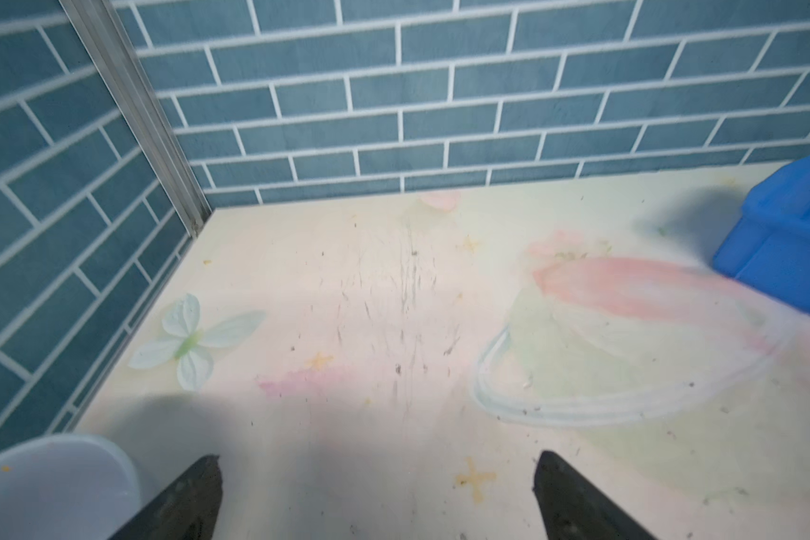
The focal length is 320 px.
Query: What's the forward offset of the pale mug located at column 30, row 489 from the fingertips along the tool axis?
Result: 3.3 centimetres
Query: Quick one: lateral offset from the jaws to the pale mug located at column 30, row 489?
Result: left: 17.7 centimetres
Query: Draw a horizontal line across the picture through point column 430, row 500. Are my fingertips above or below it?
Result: above
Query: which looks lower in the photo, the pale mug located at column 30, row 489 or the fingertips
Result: the pale mug located at column 30, row 489
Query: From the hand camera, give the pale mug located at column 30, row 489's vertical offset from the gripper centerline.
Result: down: 7.6 centimetres
